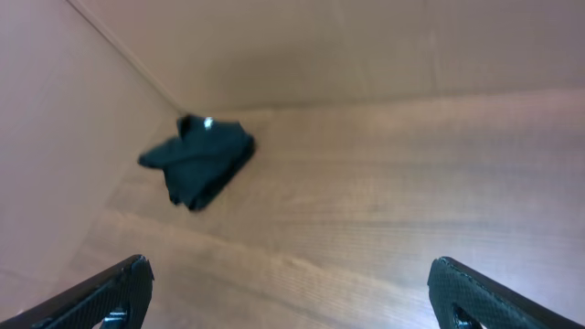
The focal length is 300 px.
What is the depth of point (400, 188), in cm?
52.1
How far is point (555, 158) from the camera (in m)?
0.437
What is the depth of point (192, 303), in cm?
58.3
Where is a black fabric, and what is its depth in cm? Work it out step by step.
Location: (202, 156)
Edge pixels: (167, 186), (234, 122)
Apparent size = sqrt((234 - 167)^2 + (186 - 122)^2) = 93 px
Physical size: about 23.2 cm
Depth = focal length * physical size / apparent size = 300 * 23.2 / 93 = 74.8 cm
